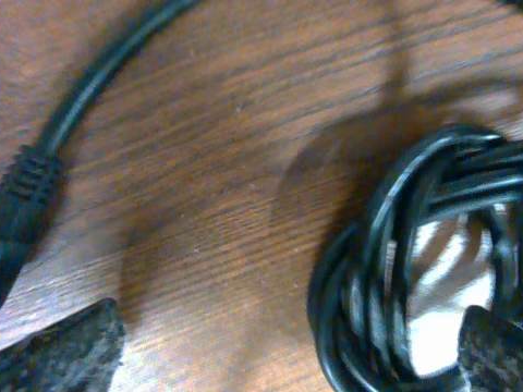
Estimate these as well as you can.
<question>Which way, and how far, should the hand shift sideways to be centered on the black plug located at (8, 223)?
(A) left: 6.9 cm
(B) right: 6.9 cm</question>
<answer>A</answer>
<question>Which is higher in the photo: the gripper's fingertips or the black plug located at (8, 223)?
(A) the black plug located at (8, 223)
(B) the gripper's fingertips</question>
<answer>A</answer>
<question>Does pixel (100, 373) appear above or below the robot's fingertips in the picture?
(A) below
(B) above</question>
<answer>A</answer>
